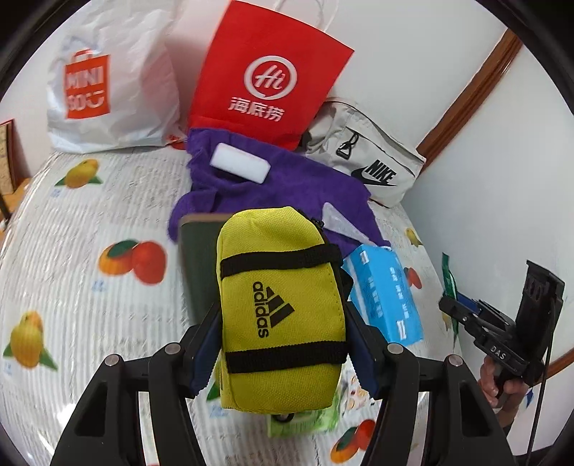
| depth reading for the green packet located at x=448, y=284 | 20 cm |
| measured depth of the spot at x=454, y=296 | 20 cm |
| the spot at x=236, y=64 depth estimate | 25 cm |
| the spot at x=436, y=103 depth from viewpoint | 46 cm |
| depth reading for the spot at x=168, y=253 | 23 cm |
| distance from camera to the spot at x=291, y=398 | 8 cm |
| depth of the spot at x=194, y=92 | 29 cm |
| the spot at x=341, y=320 range from camera | 10 cm |
